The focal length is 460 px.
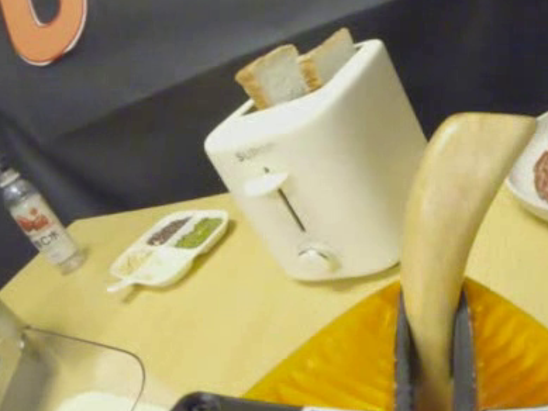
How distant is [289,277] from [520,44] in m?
0.460

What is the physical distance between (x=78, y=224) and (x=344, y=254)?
30.34 inches

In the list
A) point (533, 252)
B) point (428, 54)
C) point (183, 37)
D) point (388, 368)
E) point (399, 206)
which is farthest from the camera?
point (183, 37)

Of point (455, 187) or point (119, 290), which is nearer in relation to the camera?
point (455, 187)

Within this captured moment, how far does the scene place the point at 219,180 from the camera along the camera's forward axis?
2.681 ft

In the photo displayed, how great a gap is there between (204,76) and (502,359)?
2.238 feet

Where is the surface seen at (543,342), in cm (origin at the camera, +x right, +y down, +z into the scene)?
(6.3, 4.4, 9.7)

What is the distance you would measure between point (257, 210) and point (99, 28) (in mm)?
595

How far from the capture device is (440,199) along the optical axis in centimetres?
10.9

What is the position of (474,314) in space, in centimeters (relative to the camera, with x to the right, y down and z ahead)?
(5.4, 3.8, 11.9)

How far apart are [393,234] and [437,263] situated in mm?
247

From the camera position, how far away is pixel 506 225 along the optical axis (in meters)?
0.335

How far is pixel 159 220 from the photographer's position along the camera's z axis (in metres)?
0.734

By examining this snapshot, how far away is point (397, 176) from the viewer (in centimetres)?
36.5

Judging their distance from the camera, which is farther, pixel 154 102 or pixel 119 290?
pixel 154 102

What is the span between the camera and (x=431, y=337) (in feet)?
0.387

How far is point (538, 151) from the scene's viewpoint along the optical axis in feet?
1.230

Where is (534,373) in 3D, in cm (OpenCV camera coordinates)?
(5.4, 4.8, 8.7)

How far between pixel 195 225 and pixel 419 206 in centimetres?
52.9

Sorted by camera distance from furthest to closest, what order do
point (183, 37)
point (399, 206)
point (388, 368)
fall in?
point (183, 37) > point (399, 206) > point (388, 368)

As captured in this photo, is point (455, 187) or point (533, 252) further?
point (533, 252)

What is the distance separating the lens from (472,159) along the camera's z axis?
104 millimetres

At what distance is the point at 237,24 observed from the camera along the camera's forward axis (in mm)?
642
